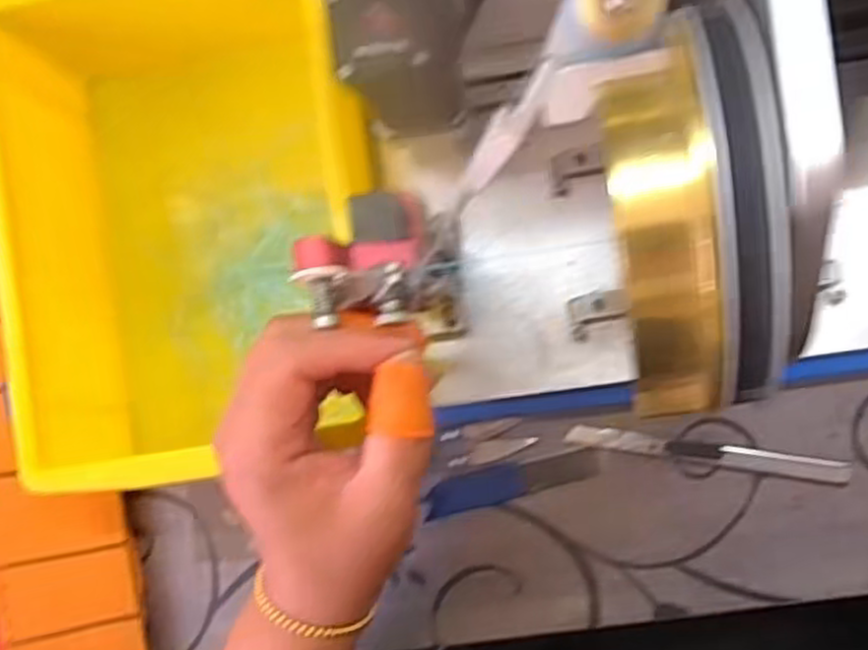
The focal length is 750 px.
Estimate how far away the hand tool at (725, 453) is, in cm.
38.5
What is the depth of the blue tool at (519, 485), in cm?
40.1
